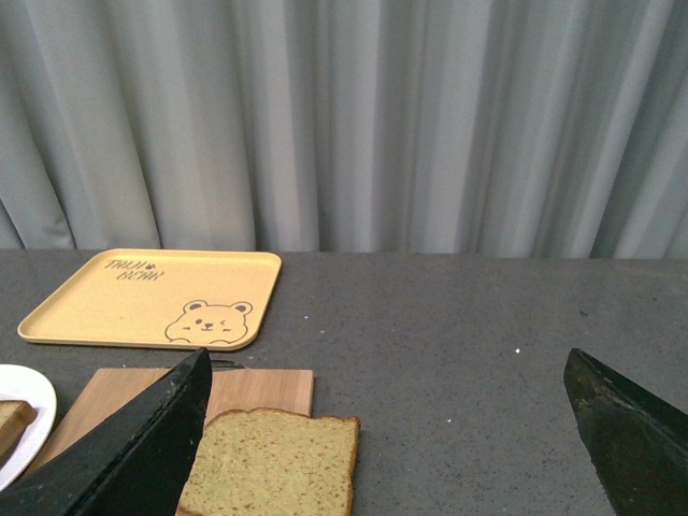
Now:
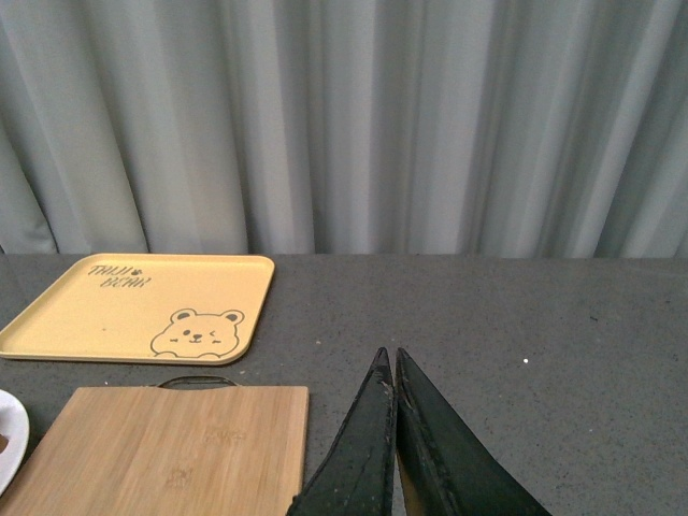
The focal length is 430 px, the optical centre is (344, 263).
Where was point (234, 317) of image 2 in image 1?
[243, 308]
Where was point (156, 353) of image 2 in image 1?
[170, 339]
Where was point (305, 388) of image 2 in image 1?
[310, 372]
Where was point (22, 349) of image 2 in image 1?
[45, 335]
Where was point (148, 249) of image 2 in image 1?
[161, 245]
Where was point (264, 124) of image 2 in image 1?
[274, 127]
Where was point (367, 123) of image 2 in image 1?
[370, 127]
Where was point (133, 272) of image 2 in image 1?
[147, 266]
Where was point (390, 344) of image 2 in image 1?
[390, 334]
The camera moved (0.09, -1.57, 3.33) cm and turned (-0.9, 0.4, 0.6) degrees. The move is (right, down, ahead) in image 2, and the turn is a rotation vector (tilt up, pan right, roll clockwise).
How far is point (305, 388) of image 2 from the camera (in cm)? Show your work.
Match in image 1: (310, 372)
Lens distortion: small
With the camera's turn undone = (310, 372) rotated by (0.9, -0.4, -0.6) degrees = (308, 365)
Parallax in y = 365 - 388 = -23 px
Pixels from centre = 365 - 263 = 102 px
Depth = (focal length · move down - pixels from centre · move ahead) / parallax = (430 · (-1.57) - 102 · 3.33) / (-23) = (-675.1 - 339.66) / (-23) = -1014.76 / (-23) = 44.1 cm
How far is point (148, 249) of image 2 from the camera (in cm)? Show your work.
Match in image 1: (161, 245)
Lens distortion: small
With the camera's turn undone = (161, 245) rotated by (0.9, -0.4, -0.6) degrees = (157, 240)
Parallax in x = 157 - 148 = 9 px, too small to triangulate
Estimated depth ≈ 71.8 cm
